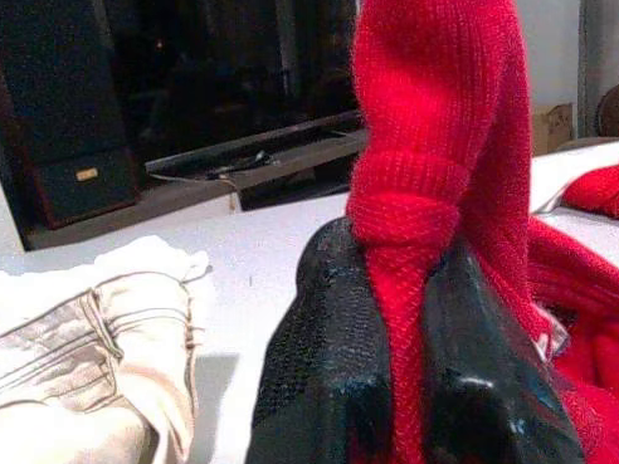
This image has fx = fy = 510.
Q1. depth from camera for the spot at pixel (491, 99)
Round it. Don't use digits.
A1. Seven centimetres

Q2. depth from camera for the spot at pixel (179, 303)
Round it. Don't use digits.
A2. Thirty-four centimetres

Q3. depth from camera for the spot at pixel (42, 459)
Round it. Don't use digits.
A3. Twenty-four centimetres

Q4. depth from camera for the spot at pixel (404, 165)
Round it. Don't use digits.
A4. Seven centimetres

